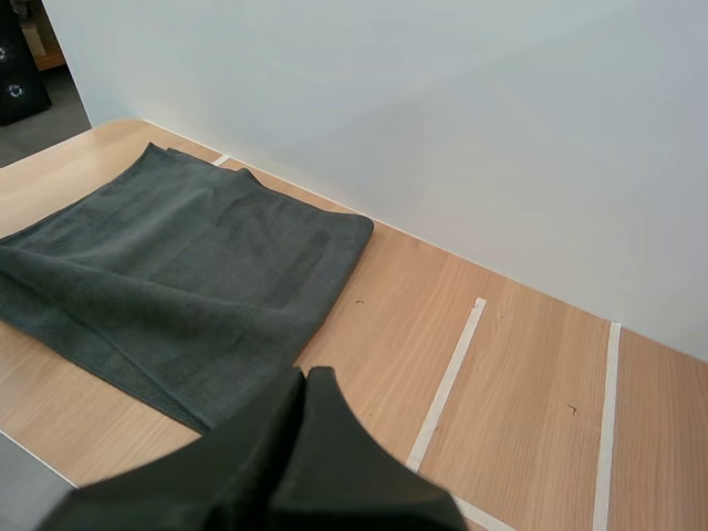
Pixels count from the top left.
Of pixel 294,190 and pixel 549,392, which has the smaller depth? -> pixel 549,392
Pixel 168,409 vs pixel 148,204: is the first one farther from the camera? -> No
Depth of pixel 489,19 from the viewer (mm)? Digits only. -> 395
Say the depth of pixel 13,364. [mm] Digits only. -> 398
